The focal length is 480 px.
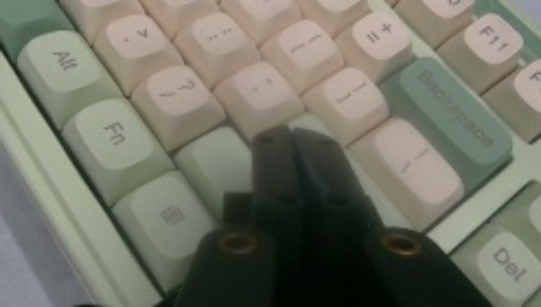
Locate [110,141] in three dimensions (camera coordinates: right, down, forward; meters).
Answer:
(-0.036, -0.003, 0.105)

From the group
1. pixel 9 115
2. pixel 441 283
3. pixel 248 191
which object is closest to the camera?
pixel 441 283

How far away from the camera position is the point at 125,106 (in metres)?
0.11

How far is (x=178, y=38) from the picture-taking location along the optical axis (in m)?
0.12

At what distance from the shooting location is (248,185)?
0.09 meters

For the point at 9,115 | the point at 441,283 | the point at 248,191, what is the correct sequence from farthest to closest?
the point at 9,115, the point at 248,191, the point at 441,283

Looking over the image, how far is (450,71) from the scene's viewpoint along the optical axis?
13.8 centimetres

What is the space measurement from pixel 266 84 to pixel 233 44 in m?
0.01

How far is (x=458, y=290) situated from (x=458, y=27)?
10.0 centimetres

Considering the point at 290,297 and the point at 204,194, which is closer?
the point at 290,297

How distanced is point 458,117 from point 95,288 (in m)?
0.10

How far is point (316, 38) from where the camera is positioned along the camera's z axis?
0.13m

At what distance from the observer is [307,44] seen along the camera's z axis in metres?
0.13

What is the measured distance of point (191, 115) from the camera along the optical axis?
11.2 cm

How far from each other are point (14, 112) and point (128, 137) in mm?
30

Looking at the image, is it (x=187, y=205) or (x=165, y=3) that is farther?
(x=165, y=3)

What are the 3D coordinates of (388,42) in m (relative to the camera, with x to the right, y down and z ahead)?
(0.032, -0.030, 0.131)

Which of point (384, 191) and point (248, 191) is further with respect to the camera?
point (384, 191)

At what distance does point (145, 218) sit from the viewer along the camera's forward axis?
0.10m

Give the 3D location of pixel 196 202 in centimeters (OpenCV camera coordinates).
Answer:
(-1.6, 1.1, 10.3)

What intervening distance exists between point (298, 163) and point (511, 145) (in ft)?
0.22

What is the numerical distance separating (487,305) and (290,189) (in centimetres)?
3.4

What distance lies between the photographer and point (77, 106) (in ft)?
0.36
